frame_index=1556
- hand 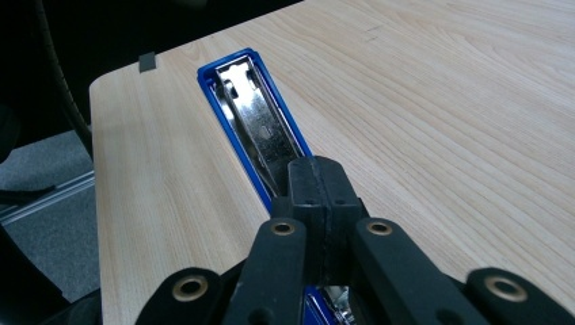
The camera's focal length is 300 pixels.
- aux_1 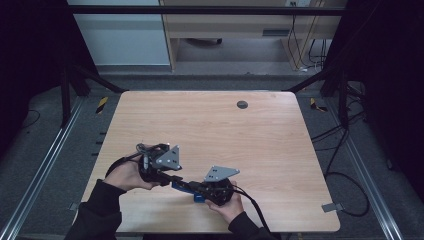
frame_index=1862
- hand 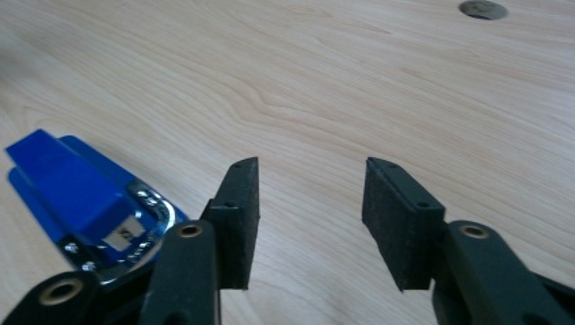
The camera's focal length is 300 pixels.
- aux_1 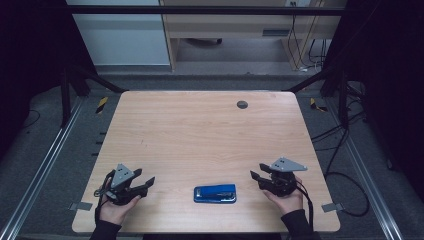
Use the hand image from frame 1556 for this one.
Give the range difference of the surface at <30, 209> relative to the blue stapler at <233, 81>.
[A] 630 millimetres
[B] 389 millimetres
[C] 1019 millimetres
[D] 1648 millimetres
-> [C] 1019 millimetres
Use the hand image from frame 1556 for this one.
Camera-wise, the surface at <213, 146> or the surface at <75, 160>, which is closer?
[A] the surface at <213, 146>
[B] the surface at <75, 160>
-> [A] the surface at <213, 146>
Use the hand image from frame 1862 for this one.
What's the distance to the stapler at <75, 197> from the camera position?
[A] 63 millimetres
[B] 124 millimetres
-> [B] 124 millimetres
